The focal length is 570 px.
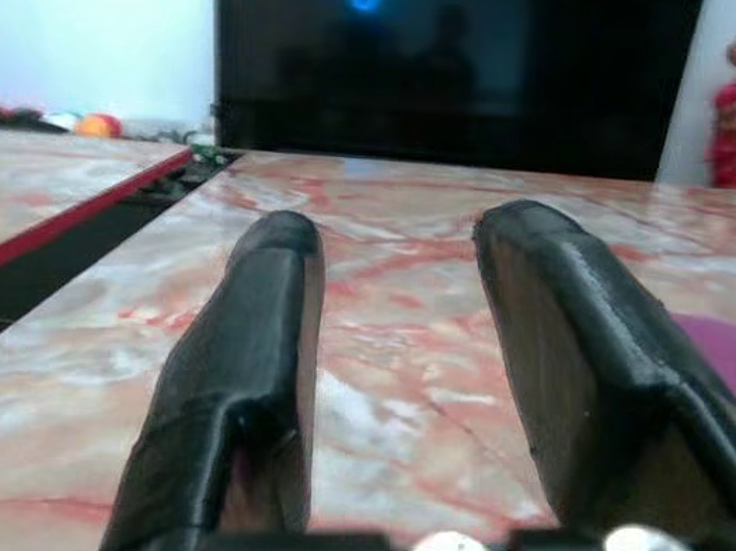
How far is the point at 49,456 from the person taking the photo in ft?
0.803

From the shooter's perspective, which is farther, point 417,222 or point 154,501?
point 417,222

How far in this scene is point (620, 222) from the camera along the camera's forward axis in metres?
0.671

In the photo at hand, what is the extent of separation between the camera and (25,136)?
2.981 ft

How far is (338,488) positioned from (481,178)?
670 mm

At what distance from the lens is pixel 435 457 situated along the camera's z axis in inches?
10.49

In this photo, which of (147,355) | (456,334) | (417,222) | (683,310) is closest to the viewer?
(147,355)

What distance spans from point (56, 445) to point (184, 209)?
38.4 centimetres

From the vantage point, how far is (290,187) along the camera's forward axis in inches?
28.50

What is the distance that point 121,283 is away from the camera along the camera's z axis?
0.413 meters

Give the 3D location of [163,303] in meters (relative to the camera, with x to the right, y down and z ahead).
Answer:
(-0.144, 0.020, 0.388)

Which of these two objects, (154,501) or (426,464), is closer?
(154,501)

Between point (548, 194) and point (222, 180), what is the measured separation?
0.449 m

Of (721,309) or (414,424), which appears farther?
(721,309)

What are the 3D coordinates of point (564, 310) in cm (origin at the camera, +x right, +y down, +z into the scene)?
(2.3, 0.4, 6.9)

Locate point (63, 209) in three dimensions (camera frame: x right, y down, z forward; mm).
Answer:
(-323, -69, 575)

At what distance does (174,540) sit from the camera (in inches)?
2.18

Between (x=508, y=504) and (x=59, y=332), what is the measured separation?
10.90 inches

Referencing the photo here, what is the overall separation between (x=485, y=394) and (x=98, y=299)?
0.269m

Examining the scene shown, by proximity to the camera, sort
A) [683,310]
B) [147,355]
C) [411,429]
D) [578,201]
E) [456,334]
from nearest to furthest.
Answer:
1. [411,429]
2. [147,355]
3. [456,334]
4. [683,310]
5. [578,201]

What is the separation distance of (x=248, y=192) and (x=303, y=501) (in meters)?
0.636

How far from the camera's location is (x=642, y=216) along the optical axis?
27.93 inches

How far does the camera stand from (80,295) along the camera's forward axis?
39.0cm
